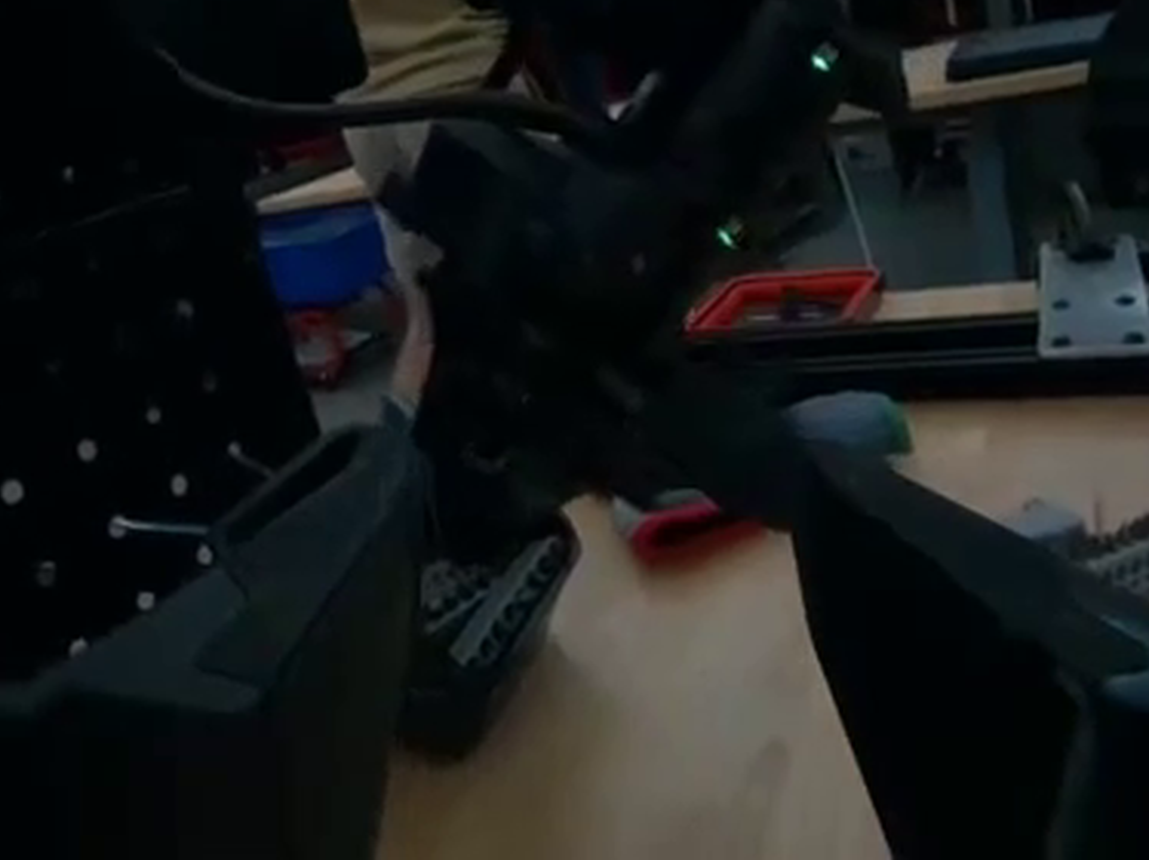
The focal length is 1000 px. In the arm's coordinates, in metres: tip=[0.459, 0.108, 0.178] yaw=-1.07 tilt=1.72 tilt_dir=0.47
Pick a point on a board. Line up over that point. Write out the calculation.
Board: pixel (170, 532)
Going straight down, the gripper lands: below the picture
Offset right in the picture ≈ -0.172 m
Offset up in the picture ≈ 0.256 m
Picture right, in the arm's axes = (cos(yaw), sin(yaw)) = (cos(-1.07), sin(-1.07)) = (0.480, -0.877)
Picture up, in the arm's axes = (-sin(yaw), cos(yaw)) = (0.877, 0.480)
Move = offset right × picture right + offset up × picture up = -0.172 × (0.480, -0.877) + 0.256 × (0.877, 0.480) = (0.142, 0.274) m
Target = tip + move = (0.459, 0.108) + (0.142, 0.274) = (0.601, 0.382) m
Length of the move = √(0.142² + 0.274²) = 0.309 m
Already lined up (within 0.02 m)? 0.309 ≥ 0.02, so no
